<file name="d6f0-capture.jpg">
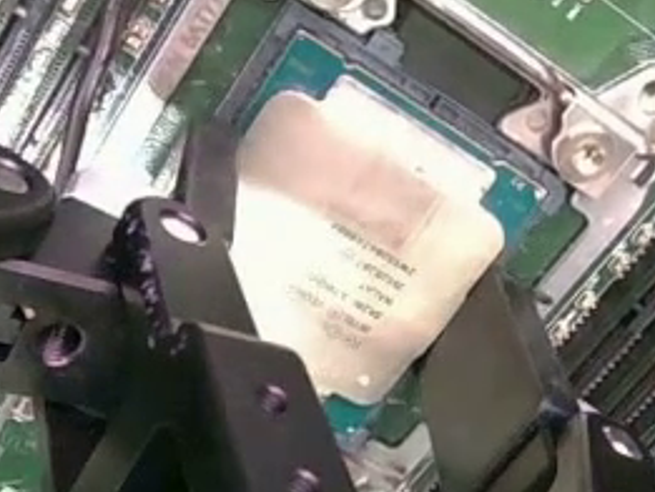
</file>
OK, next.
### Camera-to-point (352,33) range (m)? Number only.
0.147

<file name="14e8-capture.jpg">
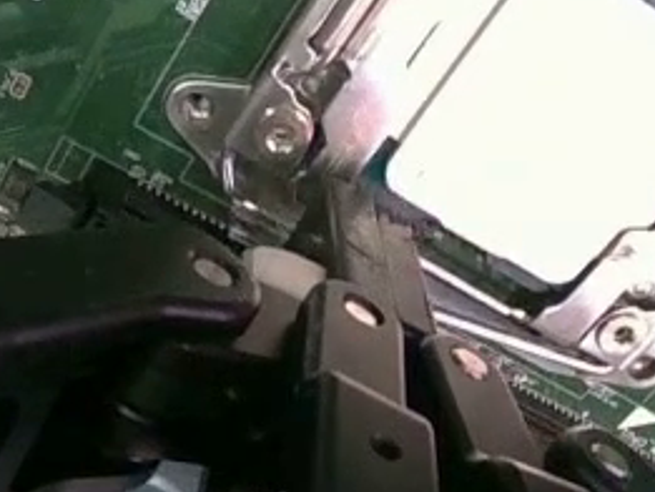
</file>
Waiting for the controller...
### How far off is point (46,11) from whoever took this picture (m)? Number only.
0.149

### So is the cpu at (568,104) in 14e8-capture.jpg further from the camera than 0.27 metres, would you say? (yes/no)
No.

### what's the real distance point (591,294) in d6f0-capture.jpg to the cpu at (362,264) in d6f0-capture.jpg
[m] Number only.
0.040

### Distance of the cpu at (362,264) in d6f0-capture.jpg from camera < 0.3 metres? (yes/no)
Yes.

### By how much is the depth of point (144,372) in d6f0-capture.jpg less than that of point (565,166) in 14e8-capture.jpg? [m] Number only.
0.064

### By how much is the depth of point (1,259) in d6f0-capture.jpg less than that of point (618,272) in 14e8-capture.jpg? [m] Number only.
0.070

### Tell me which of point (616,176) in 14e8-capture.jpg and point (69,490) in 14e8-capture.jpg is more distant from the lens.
point (616,176) in 14e8-capture.jpg

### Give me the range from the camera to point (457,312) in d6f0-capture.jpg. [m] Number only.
0.158

